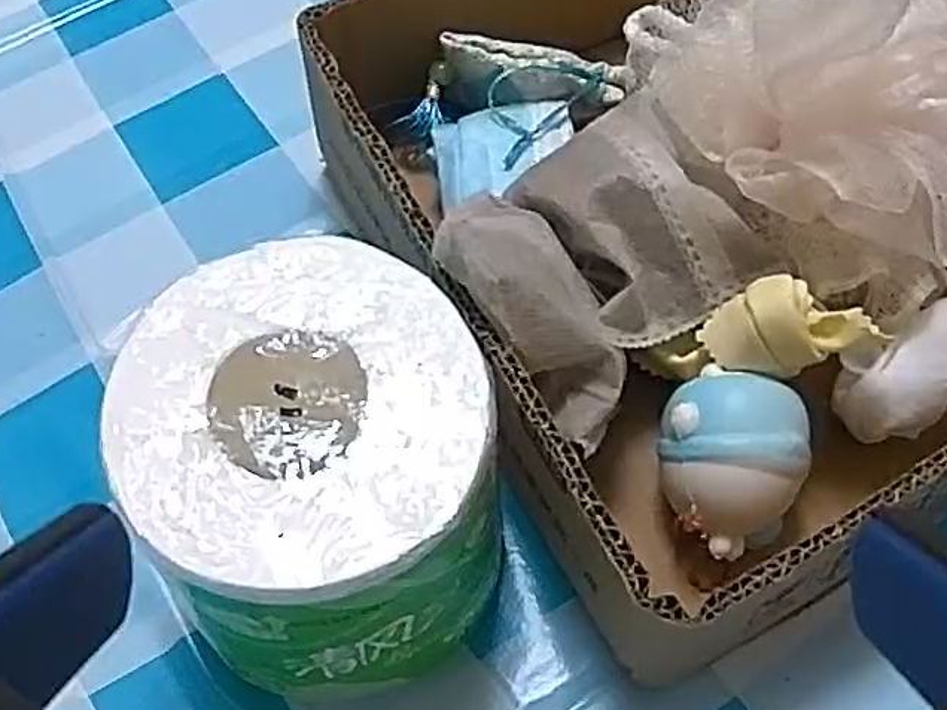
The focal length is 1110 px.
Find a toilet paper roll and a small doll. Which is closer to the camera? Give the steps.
Toilet paper roll: pixel (305, 460), depth ~ 26.0 cm
Small doll: pixel (737, 445), depth ~ 30.8 cm
Comparison: 26.0 < 30.8
Closer to the camera: toilet paper roll
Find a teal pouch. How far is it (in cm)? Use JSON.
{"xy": [507, 81], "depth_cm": 41.4}
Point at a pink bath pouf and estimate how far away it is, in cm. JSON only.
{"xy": [879, 103], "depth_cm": 31.1}
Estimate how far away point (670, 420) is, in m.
0.32
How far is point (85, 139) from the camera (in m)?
0.47
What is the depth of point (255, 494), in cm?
25.5
